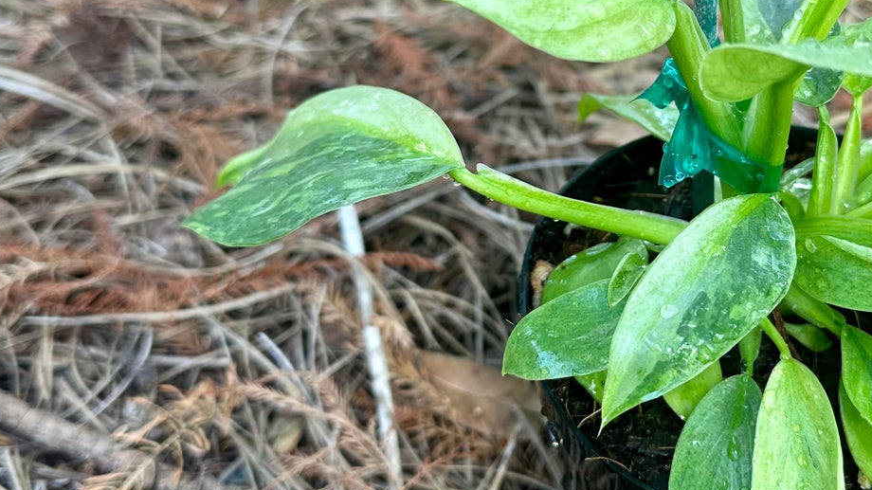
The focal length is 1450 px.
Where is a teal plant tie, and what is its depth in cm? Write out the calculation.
Position in the image: (702, 142)
Opposite edges: (647, 86), (752, 191)
Size in the image = √((752 − 647)² + (191 − 86)²) = 148 px
Real size ≈ 3.7 cm
Depth = focal length × real size / size in the image = 1450 × 3.7 / 148 = 36.2 cm
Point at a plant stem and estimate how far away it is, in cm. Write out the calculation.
Position in the image: (567, 207)
Opposite edges: (452, 175), (677, 236)
Size in the image = √((677 − 452)² + (236 − 175)²) = 233 px
Real size ≈ 5.9 cm
Depth = focal length × real size / size in the image = 1450 × 5.9 / 233 = 36.7 cm
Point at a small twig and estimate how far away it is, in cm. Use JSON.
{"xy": [381, 408], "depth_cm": 45.7}
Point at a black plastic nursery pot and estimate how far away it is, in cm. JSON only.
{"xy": [644, 480], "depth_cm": 36.8}
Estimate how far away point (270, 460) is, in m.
0.451
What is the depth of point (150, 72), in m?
0.571
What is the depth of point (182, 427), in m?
0.449
